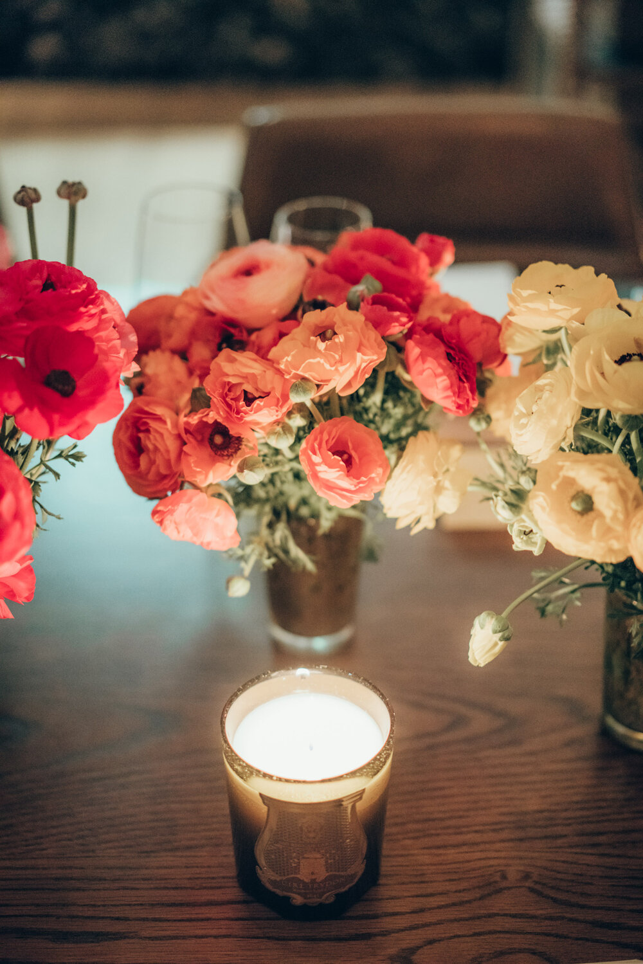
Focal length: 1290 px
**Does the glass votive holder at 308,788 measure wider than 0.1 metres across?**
nope

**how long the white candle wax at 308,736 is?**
0.085 metres

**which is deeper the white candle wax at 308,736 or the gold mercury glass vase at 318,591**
the gold mercury glass vase

